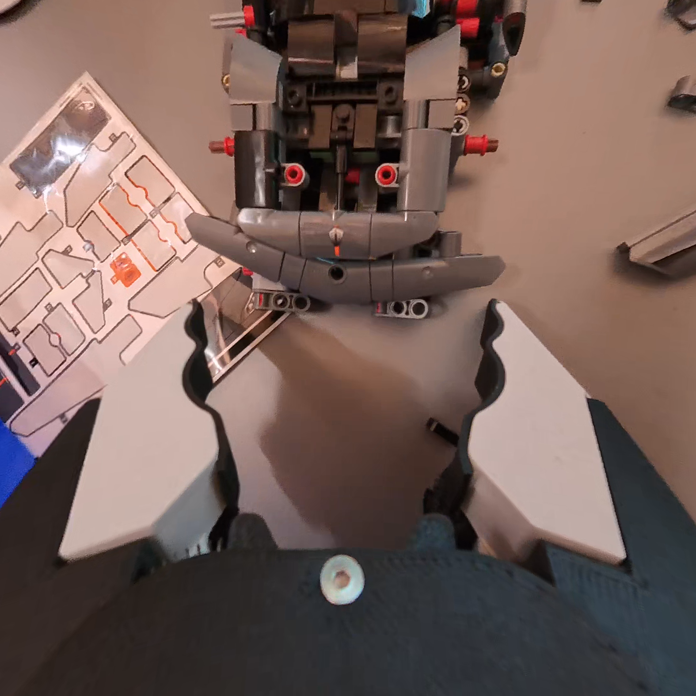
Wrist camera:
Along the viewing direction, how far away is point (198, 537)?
7.0cm

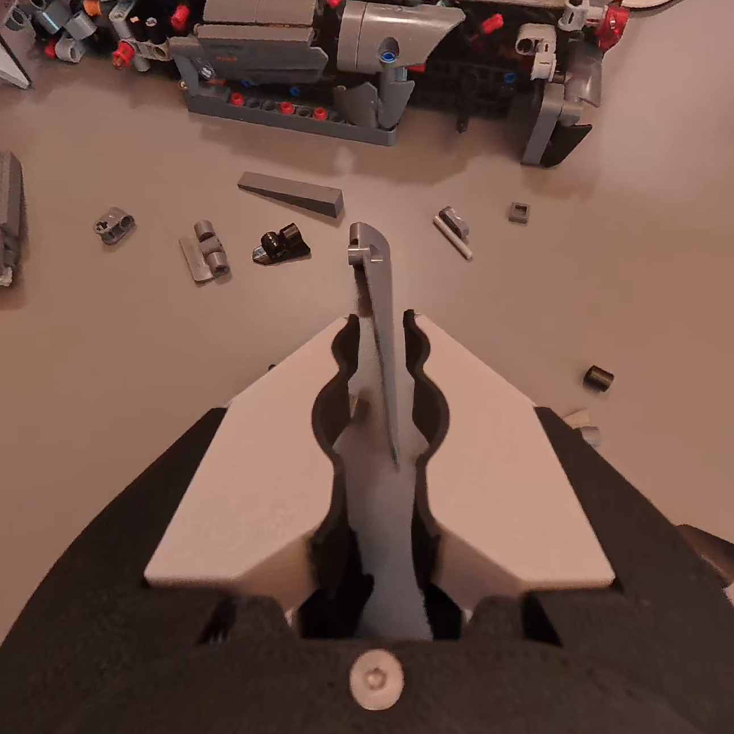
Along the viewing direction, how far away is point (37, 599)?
6.3cm

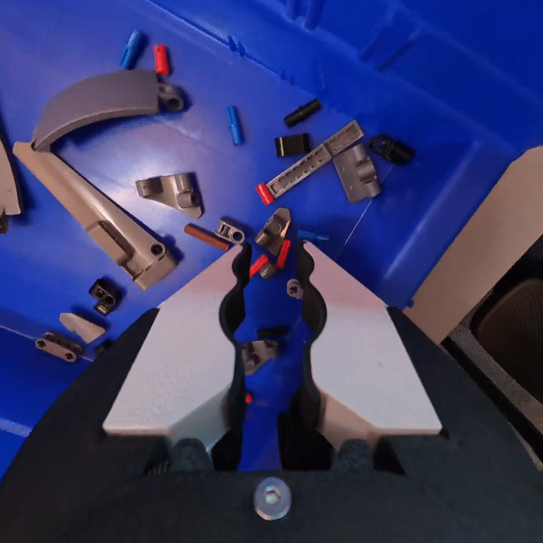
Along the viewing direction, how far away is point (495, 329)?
25.5cm

